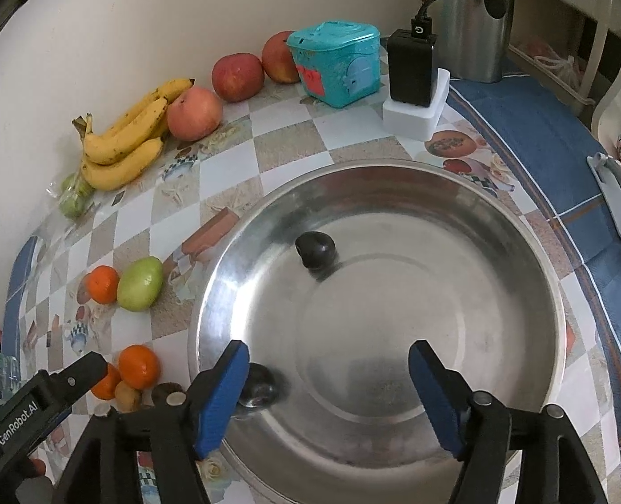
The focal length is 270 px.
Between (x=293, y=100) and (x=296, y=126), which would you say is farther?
(x=293, y=100)

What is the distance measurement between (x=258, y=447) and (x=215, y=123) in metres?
0.337

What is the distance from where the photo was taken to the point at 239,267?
0.618 feet

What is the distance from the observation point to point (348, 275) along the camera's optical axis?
188 mm

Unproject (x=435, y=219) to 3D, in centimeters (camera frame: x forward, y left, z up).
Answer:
(18.2, -9.0, 2.5)

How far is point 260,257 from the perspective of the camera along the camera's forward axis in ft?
0.644

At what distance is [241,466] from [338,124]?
30.0 cm

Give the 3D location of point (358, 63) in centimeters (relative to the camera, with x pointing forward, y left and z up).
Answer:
(22.8, -4.5, 19.5)

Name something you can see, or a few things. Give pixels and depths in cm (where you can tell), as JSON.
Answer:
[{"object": "black charger", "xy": [413, 69], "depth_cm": 17.6}, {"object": "stand", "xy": [614, 199]}, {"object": "steel flask", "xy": [475, 22]}, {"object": "teal box", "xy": [337, 64], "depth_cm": 22.2}, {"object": "steel basin", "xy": [417, 279], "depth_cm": 17.4}]

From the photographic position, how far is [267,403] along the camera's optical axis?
149mm

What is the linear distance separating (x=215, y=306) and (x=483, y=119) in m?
0.314

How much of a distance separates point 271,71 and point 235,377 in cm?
36.4

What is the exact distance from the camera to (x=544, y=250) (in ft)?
0.509

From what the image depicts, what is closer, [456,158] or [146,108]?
[456,158]

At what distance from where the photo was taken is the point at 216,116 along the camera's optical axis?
295 mm

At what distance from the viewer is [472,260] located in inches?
6.54

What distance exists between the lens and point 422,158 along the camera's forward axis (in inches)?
8.63

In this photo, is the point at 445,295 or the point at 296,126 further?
the point at 296,126
